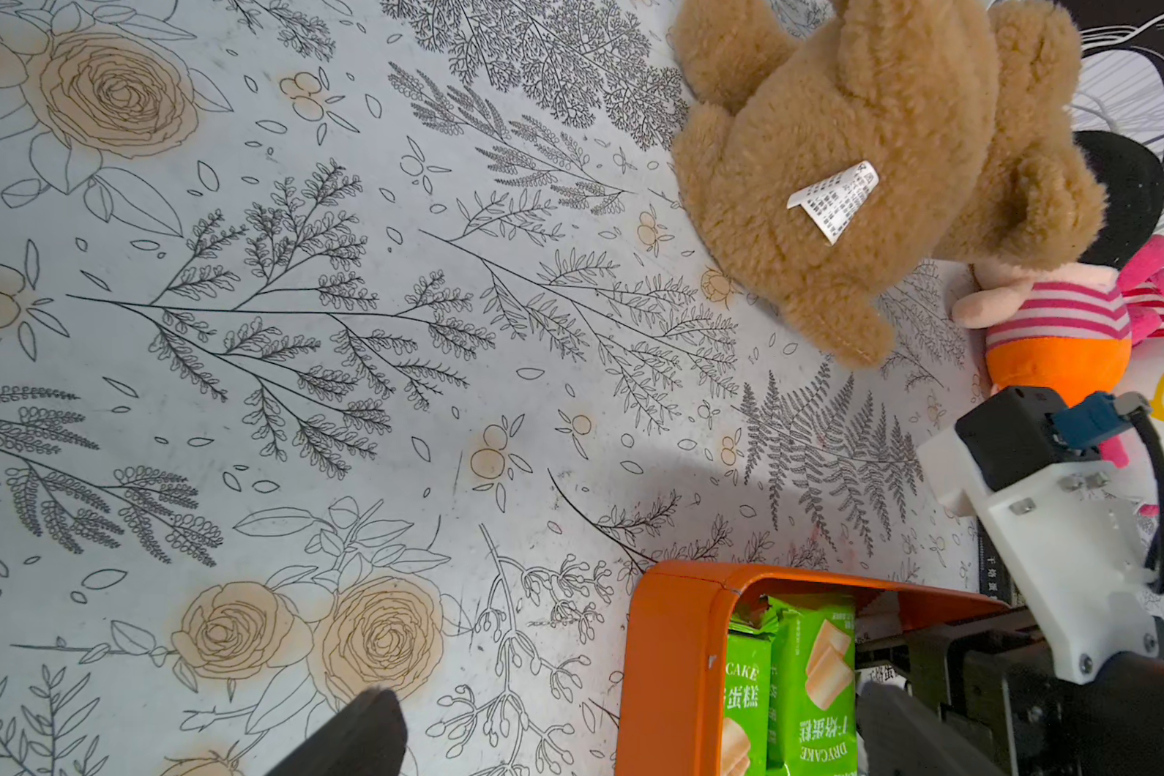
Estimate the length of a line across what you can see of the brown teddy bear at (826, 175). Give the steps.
Real span: about 19.2 cm
Edges: (677, 175), (1086, 175)
Span in the image = 1086 - 677 = 409 px
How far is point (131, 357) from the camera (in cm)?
14.7
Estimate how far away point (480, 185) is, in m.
0.21
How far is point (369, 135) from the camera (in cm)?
18.9
